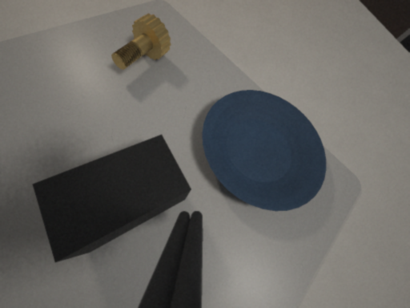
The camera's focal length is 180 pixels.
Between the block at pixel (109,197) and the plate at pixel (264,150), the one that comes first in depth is the block.
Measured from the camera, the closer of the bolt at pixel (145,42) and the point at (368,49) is the bolt at pixel (145,42).
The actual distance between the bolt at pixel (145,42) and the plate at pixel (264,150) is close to twenty centimetres.
